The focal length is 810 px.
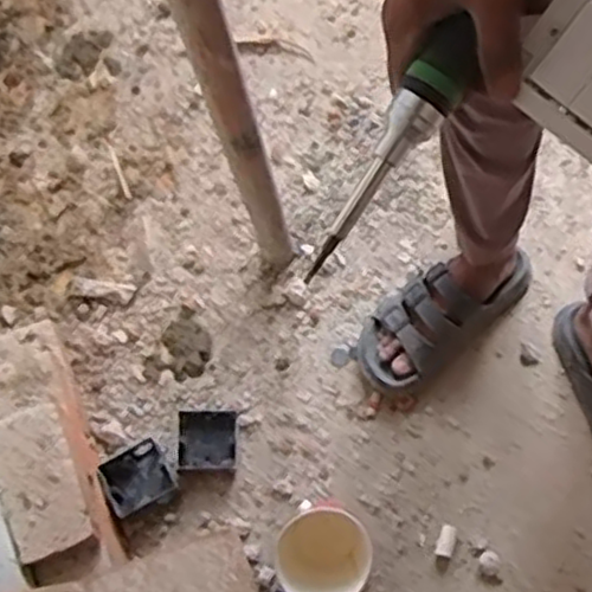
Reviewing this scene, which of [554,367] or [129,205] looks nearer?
[554,367]

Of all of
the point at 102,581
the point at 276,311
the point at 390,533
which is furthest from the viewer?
the point at 276,311

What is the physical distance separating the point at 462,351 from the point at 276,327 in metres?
0.248

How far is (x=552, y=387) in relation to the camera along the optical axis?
1.035m

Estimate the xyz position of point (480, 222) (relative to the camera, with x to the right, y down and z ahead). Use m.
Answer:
(0.214, -0.086, 0.935)

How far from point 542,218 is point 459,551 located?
1.542 feet

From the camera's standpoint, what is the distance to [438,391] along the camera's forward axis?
1.035 meters

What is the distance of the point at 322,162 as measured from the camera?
1.180 m

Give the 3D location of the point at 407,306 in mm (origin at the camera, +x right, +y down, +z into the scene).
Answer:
(141, 13, 1018)

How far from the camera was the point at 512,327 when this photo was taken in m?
1.072

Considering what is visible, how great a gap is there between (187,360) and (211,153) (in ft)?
1.016

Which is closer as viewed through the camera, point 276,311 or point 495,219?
point 495,219

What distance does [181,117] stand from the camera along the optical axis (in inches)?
47.28

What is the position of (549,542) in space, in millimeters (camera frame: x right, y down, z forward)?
(310, 302, 971)

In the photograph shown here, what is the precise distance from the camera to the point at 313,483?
3.302ft

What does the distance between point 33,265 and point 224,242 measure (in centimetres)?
25.6

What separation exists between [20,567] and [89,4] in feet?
2.763

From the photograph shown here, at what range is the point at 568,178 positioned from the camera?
3.757 feet

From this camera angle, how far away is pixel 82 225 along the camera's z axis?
3.777 feet

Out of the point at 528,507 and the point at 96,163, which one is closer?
the point at 528,507

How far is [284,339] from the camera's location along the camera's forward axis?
1.082 meters

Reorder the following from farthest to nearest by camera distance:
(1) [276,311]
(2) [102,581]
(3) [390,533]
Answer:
(1) [276,311]
(3) [390,533]
(2) [102,581]

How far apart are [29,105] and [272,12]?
390mm
